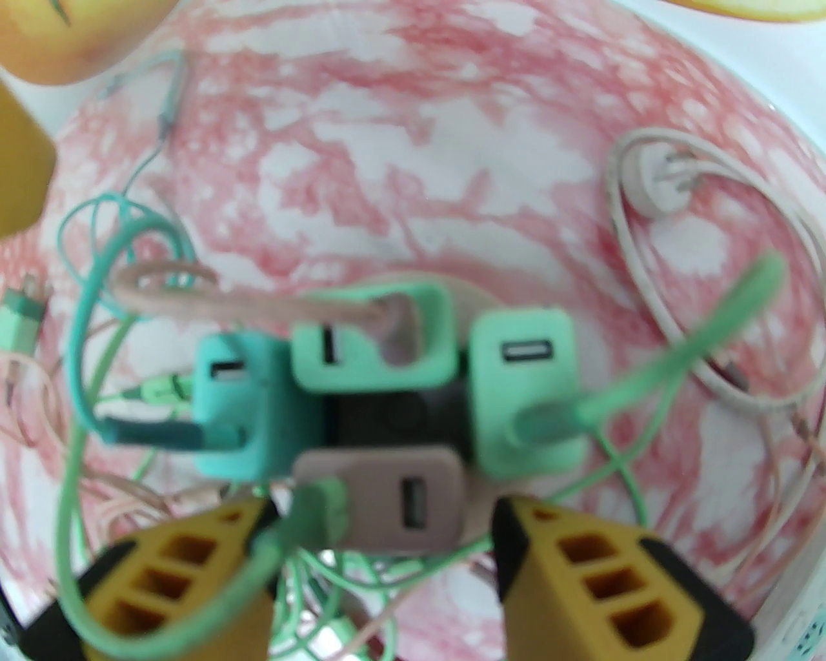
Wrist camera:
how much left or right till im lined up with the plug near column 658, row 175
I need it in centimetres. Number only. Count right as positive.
+12
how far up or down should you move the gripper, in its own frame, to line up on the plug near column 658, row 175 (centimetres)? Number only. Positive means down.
-7
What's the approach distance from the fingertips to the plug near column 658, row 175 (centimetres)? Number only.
11
